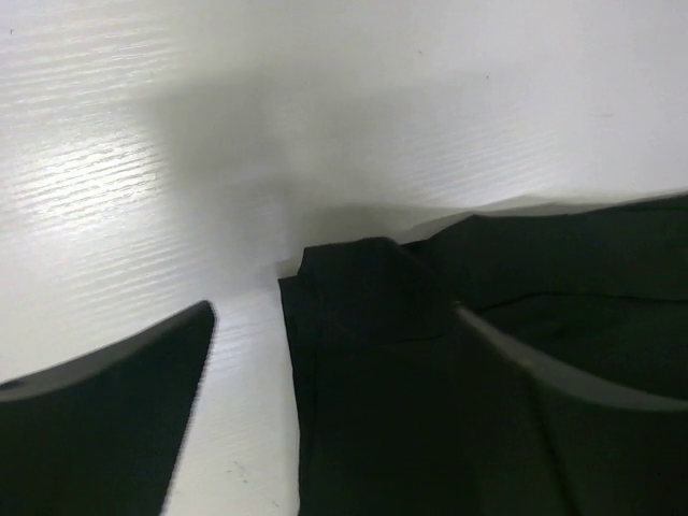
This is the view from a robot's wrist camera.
**Question:** Is pixel 329,472 set back farther from the camera than pixel 72,171?
**Answer:** yes

**Question:** Please estimate how far pixel 471,309 lies from pixel 260,393.
**Answer:** 130 mm

**Question:** How far into the scene is pixel 151,18, counting from the camera?
**Answer:** 165 mm

**Question:** Which of the two, pixel 624,237 or pixel 478,139, is further from the camera?
**Answer:** pixel 624,237

